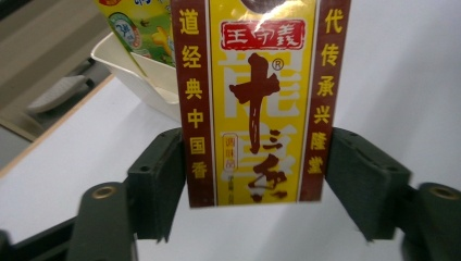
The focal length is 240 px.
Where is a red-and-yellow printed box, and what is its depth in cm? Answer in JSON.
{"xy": [260, 48], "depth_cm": 7.3}
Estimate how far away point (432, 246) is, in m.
0.047
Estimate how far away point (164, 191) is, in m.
0.066
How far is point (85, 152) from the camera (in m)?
0.319
